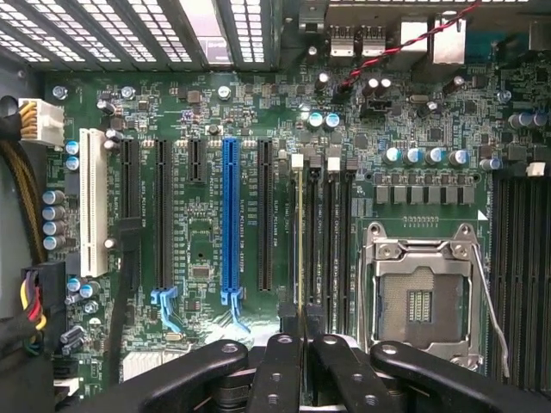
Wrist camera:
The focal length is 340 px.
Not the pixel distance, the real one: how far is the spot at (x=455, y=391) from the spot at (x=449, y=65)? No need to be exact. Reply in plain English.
That's roughly 162 mm.
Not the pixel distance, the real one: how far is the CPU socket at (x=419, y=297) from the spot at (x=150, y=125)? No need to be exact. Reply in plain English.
That's roughly 196 mm.
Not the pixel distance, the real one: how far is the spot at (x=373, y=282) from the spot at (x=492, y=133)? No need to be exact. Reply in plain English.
That's roughly 117 mm.
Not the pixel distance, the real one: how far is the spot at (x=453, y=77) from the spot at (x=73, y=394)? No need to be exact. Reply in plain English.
That's roughly 306 mm.
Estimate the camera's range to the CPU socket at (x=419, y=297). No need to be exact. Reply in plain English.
It's about 207 mm away.
